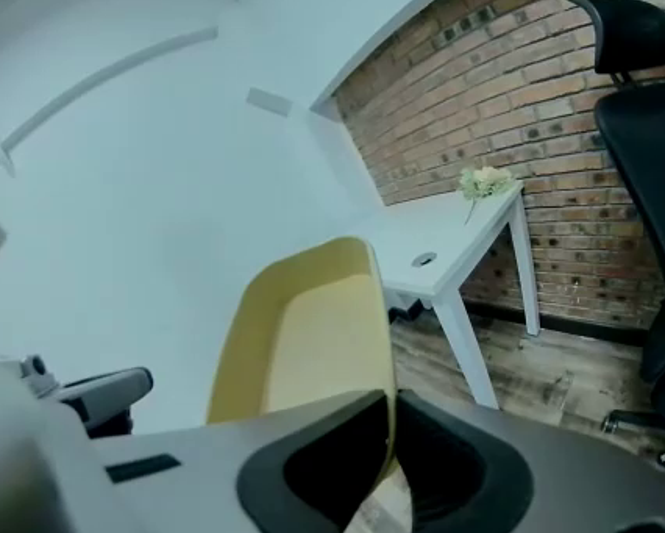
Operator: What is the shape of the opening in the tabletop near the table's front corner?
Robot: Round or oval
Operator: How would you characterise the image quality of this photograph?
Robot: The image is fairly bright but somewhat soft, with noticeable wide-angle distortion.
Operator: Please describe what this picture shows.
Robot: A gripper holds a pale yellow container in a room with a white table, flowers, a brick-patterned wall and a black chair.
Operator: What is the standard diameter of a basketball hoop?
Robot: A standard basketball hoop has an inside diameter of 18 inches, or about 46 centimetres.
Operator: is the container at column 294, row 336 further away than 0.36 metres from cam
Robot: no
